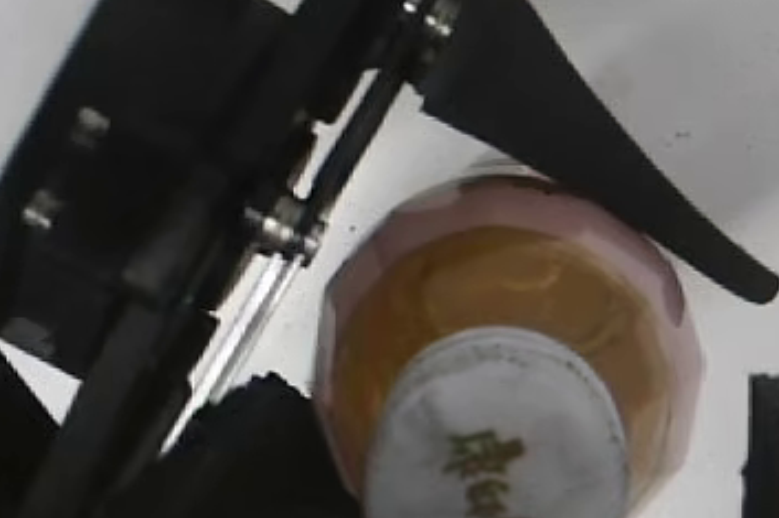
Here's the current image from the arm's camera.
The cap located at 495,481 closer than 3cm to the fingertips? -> yes
